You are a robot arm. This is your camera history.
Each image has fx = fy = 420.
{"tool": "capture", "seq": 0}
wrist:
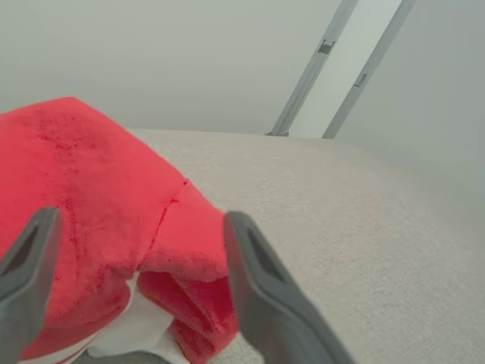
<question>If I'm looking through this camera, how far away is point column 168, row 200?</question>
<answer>15.5 centimetres</answer>
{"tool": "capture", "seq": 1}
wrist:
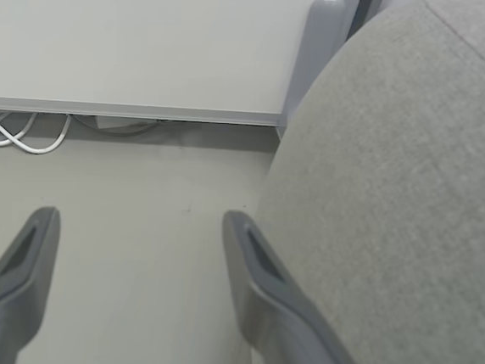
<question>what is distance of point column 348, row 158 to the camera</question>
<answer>19.7 centimetres</answer>
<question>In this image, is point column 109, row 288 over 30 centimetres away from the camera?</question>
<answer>Yep</answer>
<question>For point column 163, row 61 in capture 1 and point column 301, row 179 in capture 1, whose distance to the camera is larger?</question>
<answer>Point column 163, row 61 in capture 1</answer>
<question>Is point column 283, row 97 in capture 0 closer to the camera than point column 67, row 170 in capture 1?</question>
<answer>Nope</answer>
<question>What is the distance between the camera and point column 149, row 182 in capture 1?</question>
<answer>58.9 centimetres</answer>
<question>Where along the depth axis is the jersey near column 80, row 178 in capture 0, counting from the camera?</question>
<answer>15.7 centimetres</answer>
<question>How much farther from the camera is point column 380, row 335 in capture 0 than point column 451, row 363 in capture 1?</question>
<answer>21.6 centimetres</answer>
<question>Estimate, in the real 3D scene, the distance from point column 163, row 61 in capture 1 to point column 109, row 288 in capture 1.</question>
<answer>30.4 centimetres</answer>
